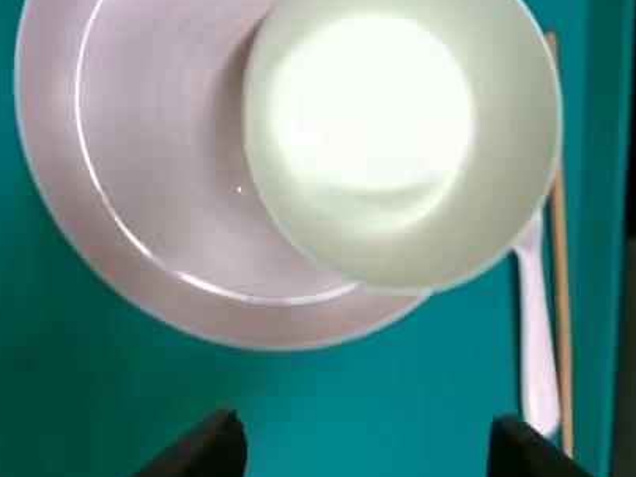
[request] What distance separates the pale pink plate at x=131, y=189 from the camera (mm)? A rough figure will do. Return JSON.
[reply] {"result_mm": 203}
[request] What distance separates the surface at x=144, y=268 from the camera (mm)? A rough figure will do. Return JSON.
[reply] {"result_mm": 201}
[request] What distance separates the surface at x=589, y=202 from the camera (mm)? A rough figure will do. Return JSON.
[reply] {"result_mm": 247}
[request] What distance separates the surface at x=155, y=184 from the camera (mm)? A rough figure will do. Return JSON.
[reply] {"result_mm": 205}
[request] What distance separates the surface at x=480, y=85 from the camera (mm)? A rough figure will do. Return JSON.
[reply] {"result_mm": 223}
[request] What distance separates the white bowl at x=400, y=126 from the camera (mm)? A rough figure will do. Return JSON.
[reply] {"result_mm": 222}
